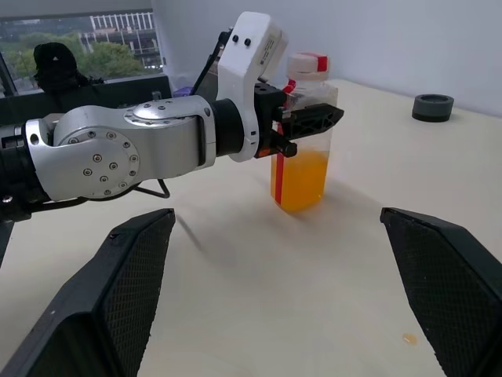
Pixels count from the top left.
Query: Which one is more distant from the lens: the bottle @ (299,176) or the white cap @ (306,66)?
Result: the bottle
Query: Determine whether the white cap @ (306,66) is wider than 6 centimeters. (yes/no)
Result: no
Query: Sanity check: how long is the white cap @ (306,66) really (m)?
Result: 0.036 meters
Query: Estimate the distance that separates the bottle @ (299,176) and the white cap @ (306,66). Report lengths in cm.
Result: 10.8 centimeters
